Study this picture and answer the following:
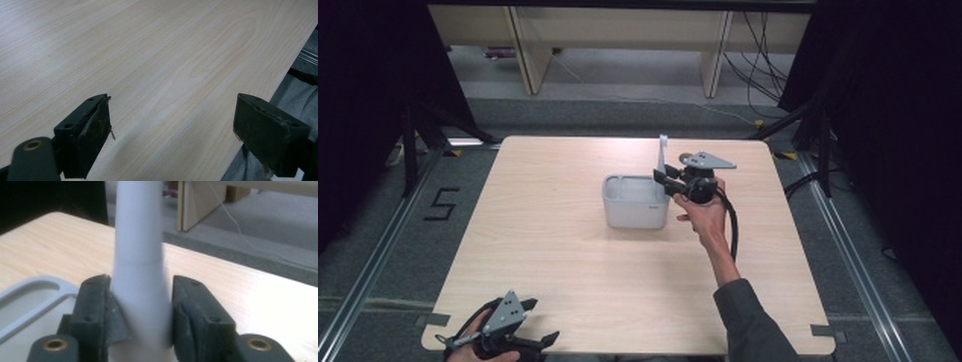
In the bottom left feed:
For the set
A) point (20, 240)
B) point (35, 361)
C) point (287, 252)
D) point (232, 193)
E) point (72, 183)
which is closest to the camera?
point (35, 361)

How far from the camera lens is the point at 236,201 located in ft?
6.642

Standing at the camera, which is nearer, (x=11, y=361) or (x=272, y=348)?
(x=272, y=348)

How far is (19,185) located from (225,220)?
1221mm

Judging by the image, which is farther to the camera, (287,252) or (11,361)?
(287,252)

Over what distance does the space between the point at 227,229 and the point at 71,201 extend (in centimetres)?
91.0

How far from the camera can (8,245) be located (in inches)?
18.25

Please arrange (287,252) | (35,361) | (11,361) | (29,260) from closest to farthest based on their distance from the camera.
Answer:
(35,361), (11,361), (29,260), (287,252)

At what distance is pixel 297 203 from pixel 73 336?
213.8 centimetres

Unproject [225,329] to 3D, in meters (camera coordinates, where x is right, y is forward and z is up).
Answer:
(0.017, 0.076, -0.015)

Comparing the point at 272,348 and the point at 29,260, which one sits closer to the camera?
the point at 272,348

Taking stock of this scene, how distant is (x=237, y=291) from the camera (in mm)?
356

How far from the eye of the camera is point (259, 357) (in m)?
0.069

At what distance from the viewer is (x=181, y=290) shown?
0.317 ft

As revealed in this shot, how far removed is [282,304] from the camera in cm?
33.5

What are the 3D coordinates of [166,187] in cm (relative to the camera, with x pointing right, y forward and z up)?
(5.0, 213.1, 60.7)

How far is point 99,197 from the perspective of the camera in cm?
139.5

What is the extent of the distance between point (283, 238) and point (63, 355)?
1.722 meters

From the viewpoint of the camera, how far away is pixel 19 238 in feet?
1.595

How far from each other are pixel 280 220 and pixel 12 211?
1.474 metres

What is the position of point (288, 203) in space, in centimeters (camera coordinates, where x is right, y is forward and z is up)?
(81.1, 197.1, 42.8)

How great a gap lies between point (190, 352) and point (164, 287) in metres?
0.021

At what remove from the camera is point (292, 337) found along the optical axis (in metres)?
0.297
